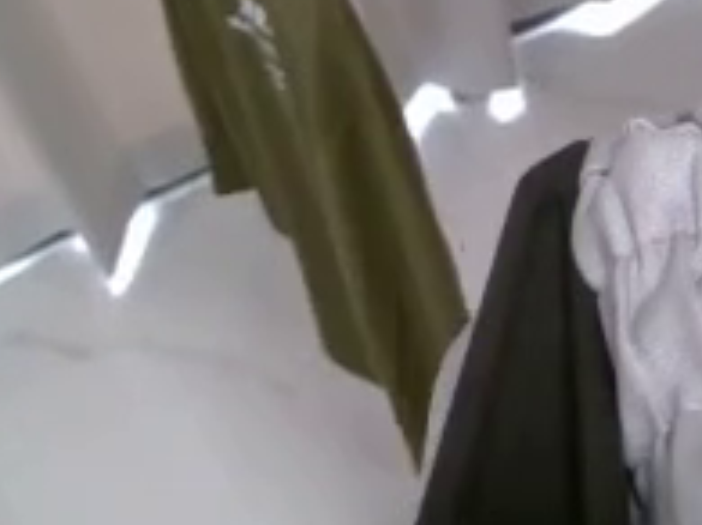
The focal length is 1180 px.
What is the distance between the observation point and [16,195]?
1505 millimetres

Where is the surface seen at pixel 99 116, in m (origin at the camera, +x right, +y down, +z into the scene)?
(-0.305, -0.181, 1.490)

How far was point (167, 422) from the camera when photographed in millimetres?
1388

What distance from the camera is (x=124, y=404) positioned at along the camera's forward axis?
1421mm

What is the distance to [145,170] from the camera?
5.207ft

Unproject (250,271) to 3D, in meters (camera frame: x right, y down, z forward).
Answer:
(-0.122, 0.011, 1.513)

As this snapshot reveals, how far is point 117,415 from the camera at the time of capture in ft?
4.631

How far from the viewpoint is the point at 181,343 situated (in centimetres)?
145.9

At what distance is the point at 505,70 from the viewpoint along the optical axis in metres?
1.576

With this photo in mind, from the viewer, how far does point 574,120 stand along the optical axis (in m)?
1.559

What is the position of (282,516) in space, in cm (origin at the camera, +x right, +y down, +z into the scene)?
(-6.8, 27.0, 127.8)

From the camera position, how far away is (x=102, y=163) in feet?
4.945
